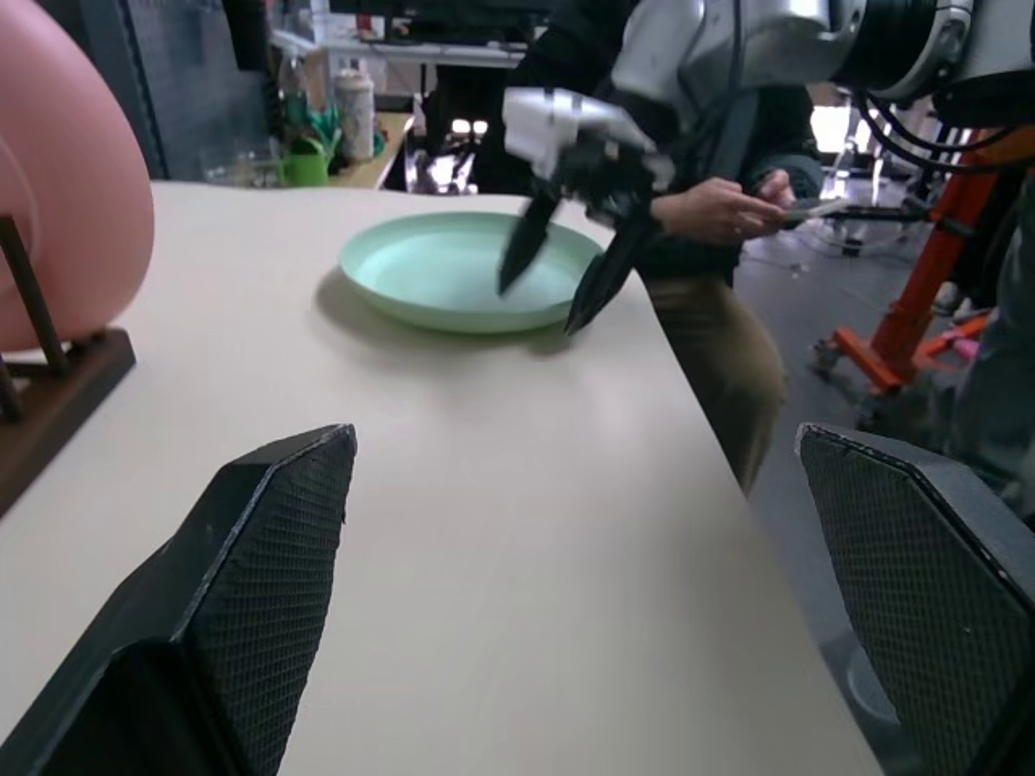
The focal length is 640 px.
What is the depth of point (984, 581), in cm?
6.2
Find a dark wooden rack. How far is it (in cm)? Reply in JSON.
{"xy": [44, 413], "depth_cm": 28.1}
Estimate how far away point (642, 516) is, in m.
0.267
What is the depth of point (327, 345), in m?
0.379
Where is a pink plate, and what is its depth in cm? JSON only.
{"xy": [73, 170], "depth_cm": 27.0}
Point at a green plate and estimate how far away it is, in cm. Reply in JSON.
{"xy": [422, 267], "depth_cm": 47.9}
